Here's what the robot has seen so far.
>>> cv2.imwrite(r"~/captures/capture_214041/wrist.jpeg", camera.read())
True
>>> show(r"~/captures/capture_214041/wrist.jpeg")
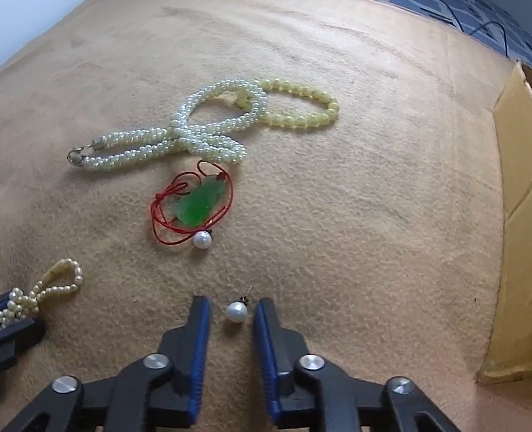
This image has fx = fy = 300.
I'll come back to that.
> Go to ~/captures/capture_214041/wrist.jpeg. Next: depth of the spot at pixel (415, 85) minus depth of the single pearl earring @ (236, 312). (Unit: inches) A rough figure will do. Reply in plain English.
The additional distance from the camera to the spot at pixel (415, 85), beyond the single pearl earring @ (236, 312), is 4 in.
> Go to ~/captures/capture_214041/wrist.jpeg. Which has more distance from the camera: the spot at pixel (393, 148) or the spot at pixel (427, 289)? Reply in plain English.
Between the spot at pixel (393, 148) and the spot at pixel (427, 289), the one that lies farther from the camera is the spot at pixel (393, 148).
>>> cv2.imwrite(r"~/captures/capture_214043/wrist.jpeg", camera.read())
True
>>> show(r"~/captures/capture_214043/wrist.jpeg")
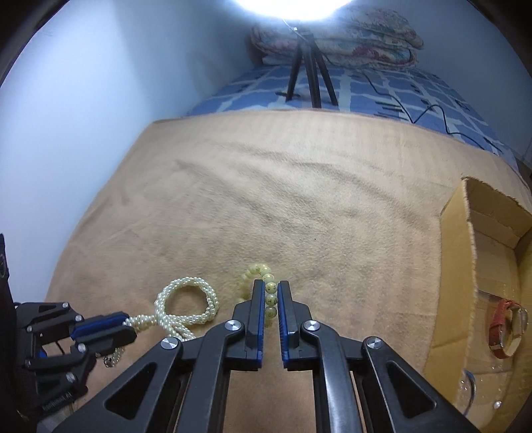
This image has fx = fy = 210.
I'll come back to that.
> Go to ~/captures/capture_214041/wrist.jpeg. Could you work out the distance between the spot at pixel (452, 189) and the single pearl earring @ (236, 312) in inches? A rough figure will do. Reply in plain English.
Straight-line distance, the spot at pixel (452, 189) to the single pearl earring @ (236, 312): 6 in.
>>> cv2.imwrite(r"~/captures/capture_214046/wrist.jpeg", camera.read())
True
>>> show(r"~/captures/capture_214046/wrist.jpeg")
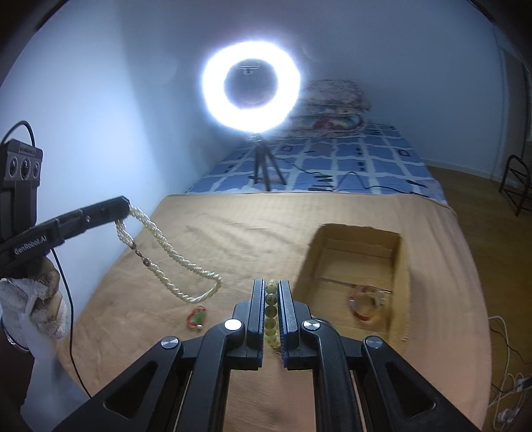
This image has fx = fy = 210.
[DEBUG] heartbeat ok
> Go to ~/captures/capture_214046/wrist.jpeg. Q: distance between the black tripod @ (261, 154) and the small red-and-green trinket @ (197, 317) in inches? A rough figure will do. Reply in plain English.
In the real scene, the black tripod @ (261, 154) and the small red-and-green trinket @ (197, 317) are separated by 19 in, point to point.
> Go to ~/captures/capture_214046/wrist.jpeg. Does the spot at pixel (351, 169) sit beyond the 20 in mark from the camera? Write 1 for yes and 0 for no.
1
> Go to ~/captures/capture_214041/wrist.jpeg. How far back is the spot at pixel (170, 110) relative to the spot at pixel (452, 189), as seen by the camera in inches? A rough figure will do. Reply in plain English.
The depth of the spot at pixel (170, 110) exceeds that of the spot at pixel (452, 189) by 1 in.
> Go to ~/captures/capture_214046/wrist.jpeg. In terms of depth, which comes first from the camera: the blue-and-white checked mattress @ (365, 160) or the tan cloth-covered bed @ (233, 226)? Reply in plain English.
In the comparison between the blue-and-white checked mattress @ (365, 160) and the tan cloth-covered bed @ (233, 226), the closer to the camera is the tan cloth-covered bed.
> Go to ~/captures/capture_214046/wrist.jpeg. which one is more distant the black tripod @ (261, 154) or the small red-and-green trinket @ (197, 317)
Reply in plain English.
Between the small red-and-green trinket @ (197, 317) and the black tripod @ (261, 154), the one that lies farther from the camera is the black tripod.
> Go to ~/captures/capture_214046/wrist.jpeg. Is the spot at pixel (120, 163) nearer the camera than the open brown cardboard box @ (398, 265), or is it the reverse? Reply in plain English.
For the spot at pixel (120, 163) versus the open brown cardboard box @ (398, 265), closer to the camera is the open brown cardboard box @ (398, 265).
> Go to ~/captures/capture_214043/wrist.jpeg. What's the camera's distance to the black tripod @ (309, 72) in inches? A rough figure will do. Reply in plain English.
From the look of it, the black tripod @ (309, 72) is 11 in from the camera.
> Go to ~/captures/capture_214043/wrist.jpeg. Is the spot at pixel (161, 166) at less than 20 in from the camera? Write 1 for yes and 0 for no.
1
